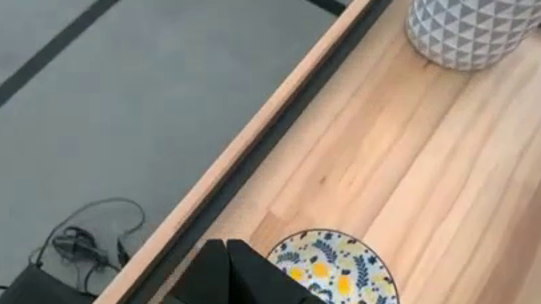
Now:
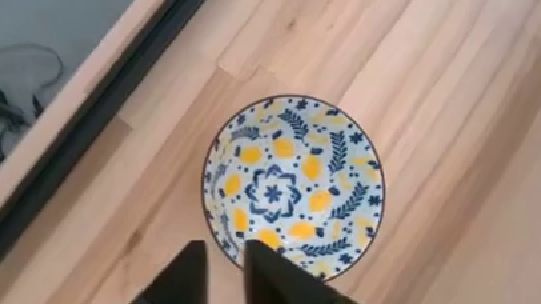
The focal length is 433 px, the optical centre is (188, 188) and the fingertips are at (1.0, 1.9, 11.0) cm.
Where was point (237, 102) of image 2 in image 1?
[282, 234]
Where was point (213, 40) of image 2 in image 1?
[265, 193]
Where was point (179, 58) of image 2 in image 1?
[240, 205]
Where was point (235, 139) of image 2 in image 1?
[281, 261]
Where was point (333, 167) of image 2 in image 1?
[360, 284]
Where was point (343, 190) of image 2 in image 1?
[369, 302]
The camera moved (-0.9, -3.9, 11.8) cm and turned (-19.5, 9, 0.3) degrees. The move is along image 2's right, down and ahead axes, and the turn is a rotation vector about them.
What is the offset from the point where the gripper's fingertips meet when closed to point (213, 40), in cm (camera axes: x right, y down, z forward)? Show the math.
Same point in image 1: (265, 193)
Lens distortion: small
With the camera's turn undone = (265, 193) rotated by (19.5, -9, -0.3) degrees = (198, 41)
Shift in x = 198 - 213 = -15 px
Pixels from centre = 198 - 188 = 10 px
Depth = (focal length * move right - pixels from centre * move ahead) / shift = (433 * (-0.9) - 10 * 11.8) / (-15) = (-389.7 - 118) / (-15) = -507.7 / (-15) = 33.8 cm
Right of the camera = (x - centre x) * depth / focal length = (213 - 188) * 33.8 / 433 = 2.0 cm
Down from the camera = (y - centre y) * depth / focal length = (40 - 188) * 33.8 / 433 = -11.6 cm
From the fingertips = (right, down, depth) - fingertips = (2.0, -11.6, 33.8) - (1.0, 1.9, 11.0) = (1.0, -13.5, 22.8) cm
Between the fingers? no
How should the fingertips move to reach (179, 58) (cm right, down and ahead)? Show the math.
Same point in image 1: (240, 205)
Lens distortion: small
With the camera's turn undone = (240, 205) rotated by (19.5, -9, -0.3) degrees = (172, 54)
Shift in x = 172 - 179 = -7 px, too small to triangulate
Depth by eye ~ 32.5 cm
Right of the camera = (x - centre x) * depth / focal length = (179 - 188) * 32.5 / 433 = -0.7 cm
Down from the camera = (y - centre y) * depth / focal length = (58 - 188) * 32.5 / 433 = -9.8 cm
From the fingertips = (right, down, depth) - fingertips = (-0.7, -9.8, 32.5) - (1.0, 1.9, 11.0) = (-1.7, -11.7, 21.5) cm
Between the fingers? no
